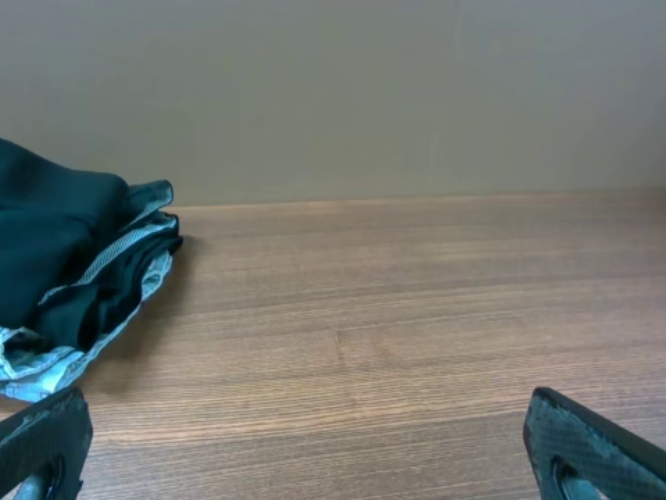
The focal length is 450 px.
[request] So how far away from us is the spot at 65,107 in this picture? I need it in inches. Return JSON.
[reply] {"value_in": 20}
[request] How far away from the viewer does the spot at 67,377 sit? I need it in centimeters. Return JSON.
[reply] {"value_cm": 30}
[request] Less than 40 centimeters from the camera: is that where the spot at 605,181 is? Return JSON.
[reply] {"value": false}
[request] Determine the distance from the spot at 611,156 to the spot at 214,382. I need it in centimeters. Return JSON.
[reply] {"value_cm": 65}
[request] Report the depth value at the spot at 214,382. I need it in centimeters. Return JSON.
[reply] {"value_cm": 33}
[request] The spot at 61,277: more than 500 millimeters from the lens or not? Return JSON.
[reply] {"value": false}
